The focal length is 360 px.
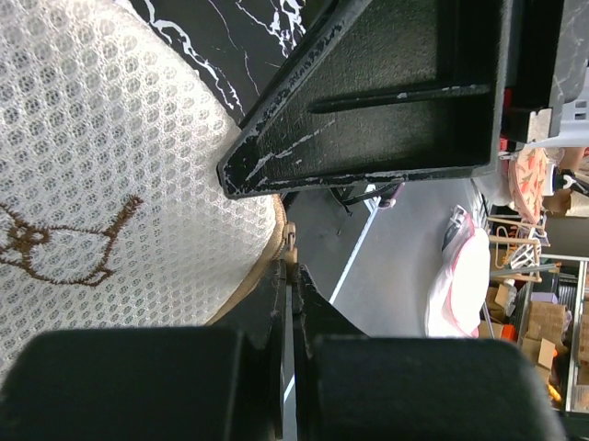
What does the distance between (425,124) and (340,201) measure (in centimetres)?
30.1

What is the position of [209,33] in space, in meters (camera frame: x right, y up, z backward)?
(-0.068, 0.149, -0.278)

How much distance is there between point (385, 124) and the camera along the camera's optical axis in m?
0.109

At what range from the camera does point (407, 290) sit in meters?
0.562

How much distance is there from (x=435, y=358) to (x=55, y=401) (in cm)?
3.4

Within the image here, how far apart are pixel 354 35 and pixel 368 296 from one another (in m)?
0.411

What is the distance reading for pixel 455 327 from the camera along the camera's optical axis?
63.0 centimetres

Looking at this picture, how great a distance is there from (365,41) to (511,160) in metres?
0.727

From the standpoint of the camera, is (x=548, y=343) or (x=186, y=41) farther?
(x=548, y=343)

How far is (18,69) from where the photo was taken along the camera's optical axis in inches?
4.13

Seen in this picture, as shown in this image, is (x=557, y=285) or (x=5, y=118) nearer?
(x=5, y=118)

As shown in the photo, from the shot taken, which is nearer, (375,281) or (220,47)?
(220,47)

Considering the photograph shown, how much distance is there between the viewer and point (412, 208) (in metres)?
0.568

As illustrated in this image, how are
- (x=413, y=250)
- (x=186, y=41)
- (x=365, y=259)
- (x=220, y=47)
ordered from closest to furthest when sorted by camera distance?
(x=186, y=41) < (x=220, y=47) < (x=365, y=259) < (x=413, y=250)

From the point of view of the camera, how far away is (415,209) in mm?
578

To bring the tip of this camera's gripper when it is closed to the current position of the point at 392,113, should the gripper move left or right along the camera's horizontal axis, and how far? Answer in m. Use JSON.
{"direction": "right", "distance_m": 0.031}

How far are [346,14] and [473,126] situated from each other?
0.049 metres

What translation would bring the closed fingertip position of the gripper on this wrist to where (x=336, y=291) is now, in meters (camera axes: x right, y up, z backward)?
(0.048, -0.059, -0.265)

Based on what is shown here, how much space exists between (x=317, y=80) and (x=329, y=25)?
0.047 ft

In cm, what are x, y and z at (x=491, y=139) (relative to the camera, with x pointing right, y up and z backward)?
(5.5, 2.4, -10.1)

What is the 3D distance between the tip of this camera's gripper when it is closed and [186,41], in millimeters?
207

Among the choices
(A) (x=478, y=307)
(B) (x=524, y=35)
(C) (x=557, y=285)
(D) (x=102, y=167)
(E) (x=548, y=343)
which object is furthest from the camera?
(C) (x=557, y=285)

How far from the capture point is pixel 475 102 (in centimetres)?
10.3

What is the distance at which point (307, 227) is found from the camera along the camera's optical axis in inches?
14.72

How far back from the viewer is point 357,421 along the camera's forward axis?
3.0 centimetres

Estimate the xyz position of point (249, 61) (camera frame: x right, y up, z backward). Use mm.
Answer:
(-40, 141, -310)

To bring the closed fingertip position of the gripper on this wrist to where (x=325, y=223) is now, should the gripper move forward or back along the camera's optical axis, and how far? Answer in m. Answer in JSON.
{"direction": "forward", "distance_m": 0.245}
